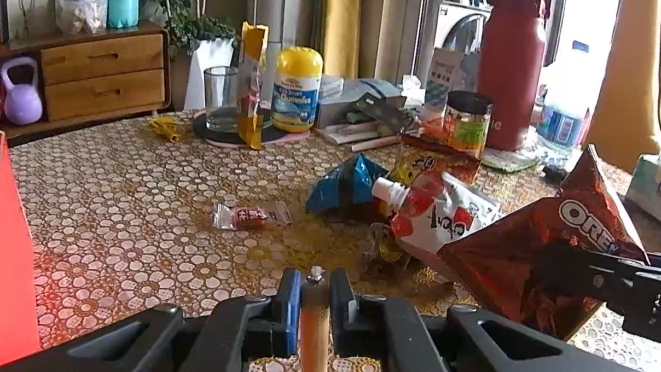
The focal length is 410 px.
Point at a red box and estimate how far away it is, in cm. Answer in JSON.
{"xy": [4, 254], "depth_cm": 17.0}
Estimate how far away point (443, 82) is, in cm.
61.3
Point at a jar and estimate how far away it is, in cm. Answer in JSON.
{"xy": [469, 125], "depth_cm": 48.1}
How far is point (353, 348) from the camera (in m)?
0.10
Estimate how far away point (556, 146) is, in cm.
52.0
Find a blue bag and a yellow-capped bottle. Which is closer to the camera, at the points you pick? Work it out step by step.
Blue bag: pixel (346, 188), depth ≈ 37.1 cm
Yellow-capped bottle: pixel (299, 89), depth ≈ 51.2 cm
Depths: 37.1 < 51.2
Closer to the camera: blue bag
